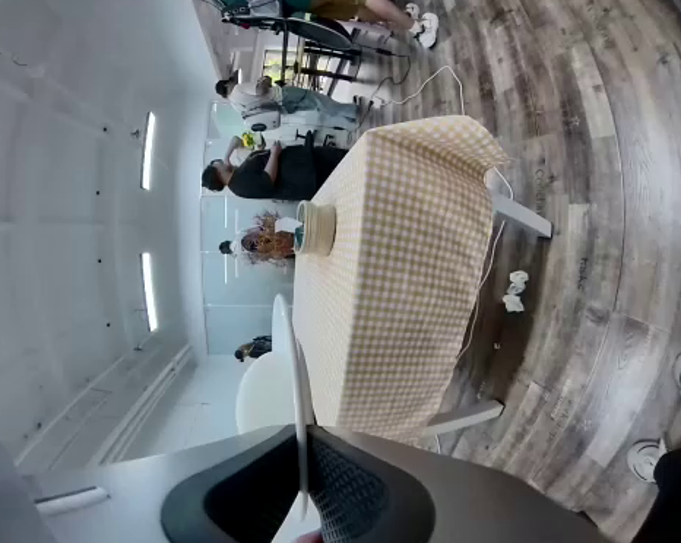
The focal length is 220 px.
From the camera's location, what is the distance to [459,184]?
476 mm

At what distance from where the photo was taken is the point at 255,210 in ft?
12.894

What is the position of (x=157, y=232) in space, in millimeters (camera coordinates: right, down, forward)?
(-3446, -899, 3429)

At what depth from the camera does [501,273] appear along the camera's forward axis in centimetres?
86.2

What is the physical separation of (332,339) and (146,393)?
325.6 cm

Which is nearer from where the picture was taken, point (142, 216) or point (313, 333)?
point (313, 333)

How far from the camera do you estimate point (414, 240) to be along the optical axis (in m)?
0.457

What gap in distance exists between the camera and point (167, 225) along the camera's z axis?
3495 mm

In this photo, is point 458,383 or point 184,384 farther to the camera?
point 184,384

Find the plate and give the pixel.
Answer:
(297, 372)

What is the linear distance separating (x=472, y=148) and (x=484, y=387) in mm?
928

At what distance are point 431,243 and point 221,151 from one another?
4604 millimetres

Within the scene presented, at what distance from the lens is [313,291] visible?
2.728ft

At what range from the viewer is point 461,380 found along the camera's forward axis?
0.945 meters

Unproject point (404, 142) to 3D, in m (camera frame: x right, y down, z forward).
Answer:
(0.132, -0.265, 0.433)

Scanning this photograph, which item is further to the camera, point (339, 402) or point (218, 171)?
point (218, 171)

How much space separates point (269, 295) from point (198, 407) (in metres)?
2.411

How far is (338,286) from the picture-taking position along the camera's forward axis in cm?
53.8
